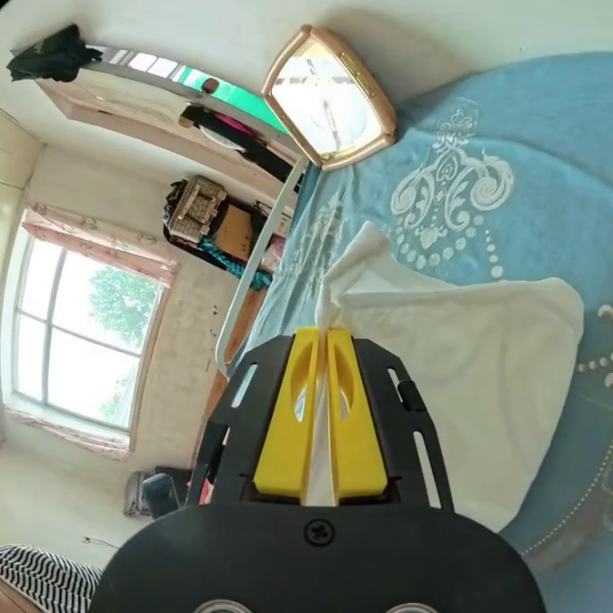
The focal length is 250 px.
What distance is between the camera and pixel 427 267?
438 millimetres

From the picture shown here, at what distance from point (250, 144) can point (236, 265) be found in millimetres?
2027

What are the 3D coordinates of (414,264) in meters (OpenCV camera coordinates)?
(0.209, -0.086, 0.468)

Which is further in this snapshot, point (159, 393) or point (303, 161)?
point (159, 393)

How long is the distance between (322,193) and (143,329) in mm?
3776

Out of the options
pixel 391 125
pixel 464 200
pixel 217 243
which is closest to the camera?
pixel 464 200

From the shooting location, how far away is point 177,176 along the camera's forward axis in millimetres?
2655

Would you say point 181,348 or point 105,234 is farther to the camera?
point 181,348

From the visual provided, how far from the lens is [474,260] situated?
353mm

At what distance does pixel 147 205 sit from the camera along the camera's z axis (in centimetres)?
305.2

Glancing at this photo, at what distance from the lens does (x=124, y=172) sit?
2.815 meters

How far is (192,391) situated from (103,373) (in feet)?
5.426

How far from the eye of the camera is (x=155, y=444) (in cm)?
358.7

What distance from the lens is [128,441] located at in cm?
340.2

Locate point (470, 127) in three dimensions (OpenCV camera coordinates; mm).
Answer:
(353, -412, 419)

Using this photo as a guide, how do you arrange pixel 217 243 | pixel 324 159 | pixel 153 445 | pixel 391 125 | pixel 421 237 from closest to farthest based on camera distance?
pixel 421 237, pixel 391 125, pixel 324 159, pixel 217 243, pixel 153 445

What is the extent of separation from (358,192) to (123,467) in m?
5.317

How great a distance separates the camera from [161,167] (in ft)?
8.252

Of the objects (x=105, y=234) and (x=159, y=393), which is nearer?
(x=105, y=234)

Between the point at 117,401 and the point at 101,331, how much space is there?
1.249 m

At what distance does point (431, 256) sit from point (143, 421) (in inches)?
186.14

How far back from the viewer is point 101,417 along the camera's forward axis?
11.147 feet

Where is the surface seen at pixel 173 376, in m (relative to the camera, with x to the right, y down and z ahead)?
(-2.146, 1.056, 3.659)
